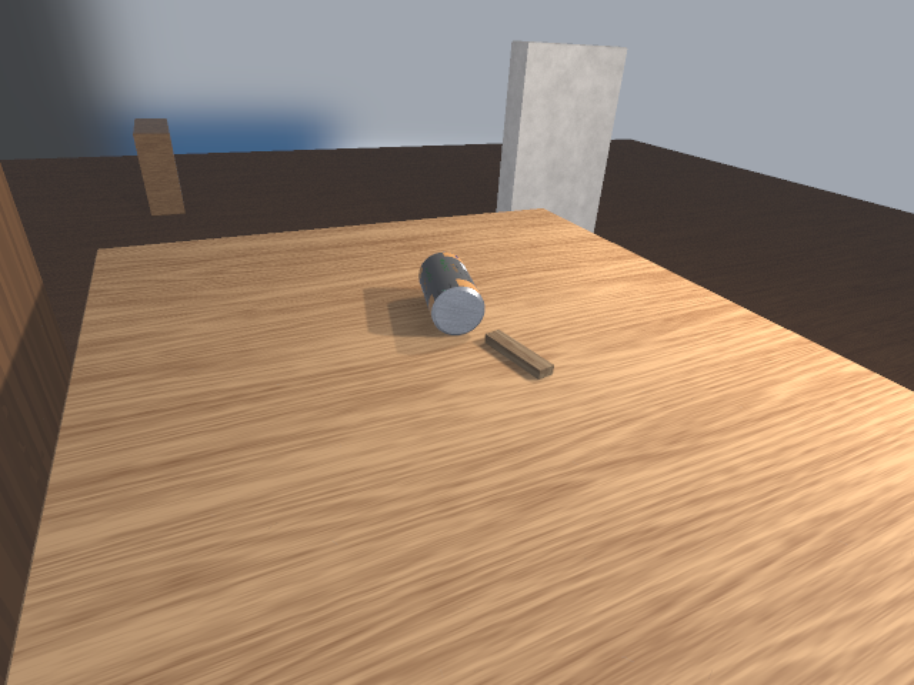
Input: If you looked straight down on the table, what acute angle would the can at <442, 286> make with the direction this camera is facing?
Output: 13°
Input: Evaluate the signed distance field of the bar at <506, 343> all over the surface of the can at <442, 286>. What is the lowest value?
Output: 0.018 meters
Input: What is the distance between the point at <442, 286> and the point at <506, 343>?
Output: 0.103 meters
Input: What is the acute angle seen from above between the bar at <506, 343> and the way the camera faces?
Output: 38°
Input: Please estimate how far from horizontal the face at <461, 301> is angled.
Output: 90°
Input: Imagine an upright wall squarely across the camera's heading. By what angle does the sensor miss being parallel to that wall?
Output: 30°
